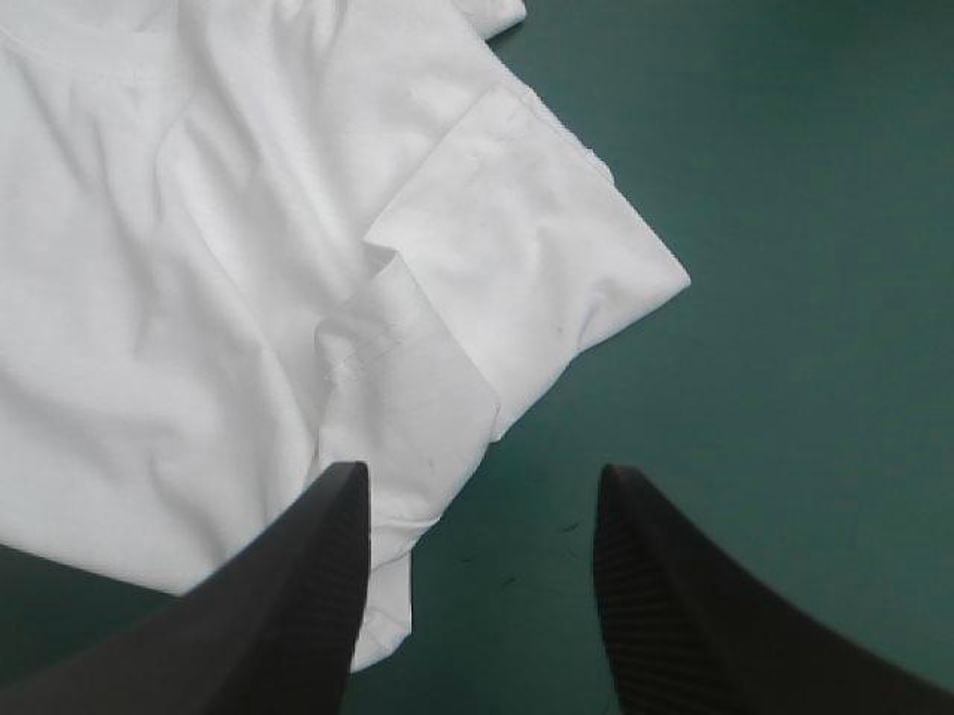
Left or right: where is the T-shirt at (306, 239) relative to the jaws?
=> left
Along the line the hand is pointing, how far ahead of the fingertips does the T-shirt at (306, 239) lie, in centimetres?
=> 19.5 centimetres
